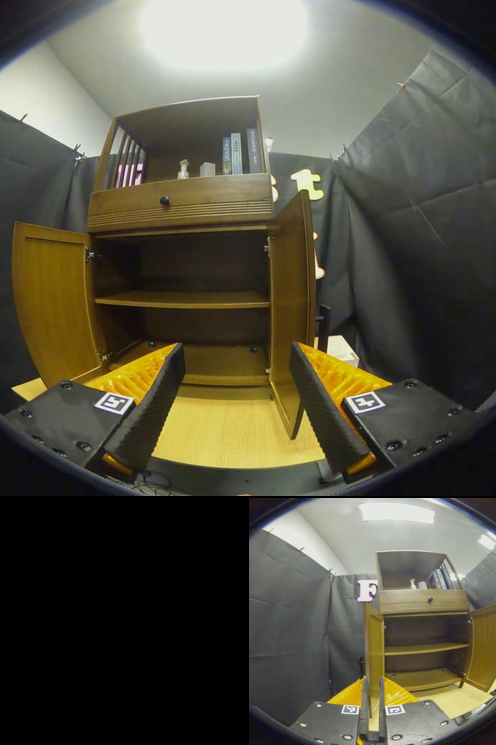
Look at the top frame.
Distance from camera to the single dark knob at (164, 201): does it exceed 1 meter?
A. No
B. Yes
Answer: A
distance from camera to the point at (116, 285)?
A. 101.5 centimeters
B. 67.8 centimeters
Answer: B
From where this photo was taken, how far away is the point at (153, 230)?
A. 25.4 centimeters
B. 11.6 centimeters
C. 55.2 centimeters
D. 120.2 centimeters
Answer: C
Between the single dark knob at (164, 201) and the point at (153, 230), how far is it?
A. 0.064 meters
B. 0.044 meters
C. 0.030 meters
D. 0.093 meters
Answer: D
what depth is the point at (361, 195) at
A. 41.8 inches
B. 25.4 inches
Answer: A
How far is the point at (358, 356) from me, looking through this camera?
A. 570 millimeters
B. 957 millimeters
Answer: B
